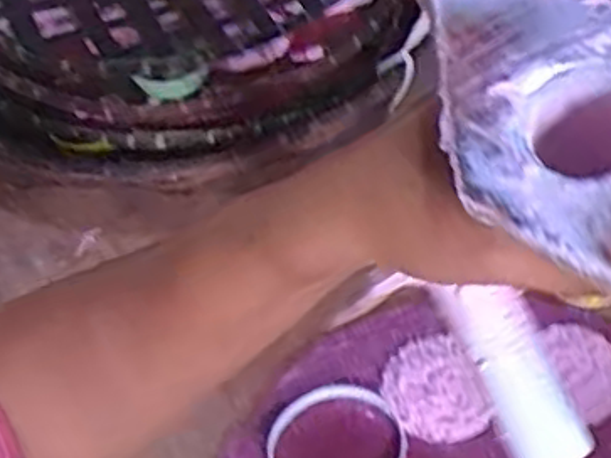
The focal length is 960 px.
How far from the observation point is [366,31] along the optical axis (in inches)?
31.72

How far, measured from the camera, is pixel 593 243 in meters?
0.219

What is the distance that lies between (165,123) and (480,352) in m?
0.427

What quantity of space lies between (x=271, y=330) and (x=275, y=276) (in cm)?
4.6

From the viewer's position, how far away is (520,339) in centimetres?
38.2

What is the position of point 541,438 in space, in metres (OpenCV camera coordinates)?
(0.095, 0.085, 0.382)

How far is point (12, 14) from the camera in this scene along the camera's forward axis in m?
0.771

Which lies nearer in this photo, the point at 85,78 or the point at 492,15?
the point at 492,15

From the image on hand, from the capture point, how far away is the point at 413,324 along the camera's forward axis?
2.307ft

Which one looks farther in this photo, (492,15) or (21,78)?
(21,78)

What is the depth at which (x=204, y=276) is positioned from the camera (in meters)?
0.337

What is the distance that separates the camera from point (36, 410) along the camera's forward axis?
392 mm

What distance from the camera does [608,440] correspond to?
61.7 cm

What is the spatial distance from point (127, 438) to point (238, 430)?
0.880 ft

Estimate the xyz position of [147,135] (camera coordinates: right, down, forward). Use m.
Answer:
(-0.121, -0.073, 0.763)

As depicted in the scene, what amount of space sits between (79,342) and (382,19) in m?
0.511

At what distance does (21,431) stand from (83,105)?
15.47 inches

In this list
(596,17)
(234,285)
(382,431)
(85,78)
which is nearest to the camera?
(596,17)

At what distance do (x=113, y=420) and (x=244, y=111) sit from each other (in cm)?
41.4

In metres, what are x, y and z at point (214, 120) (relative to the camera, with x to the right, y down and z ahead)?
(-0.070, -0.085, 0.765)

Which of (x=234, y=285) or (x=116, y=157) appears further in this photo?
(x=116, y=157)

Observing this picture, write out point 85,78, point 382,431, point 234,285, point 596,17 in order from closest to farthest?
point 596,17, point 234,285, point 382,431, point 85,78

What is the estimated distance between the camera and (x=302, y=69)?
76.2 centimetres
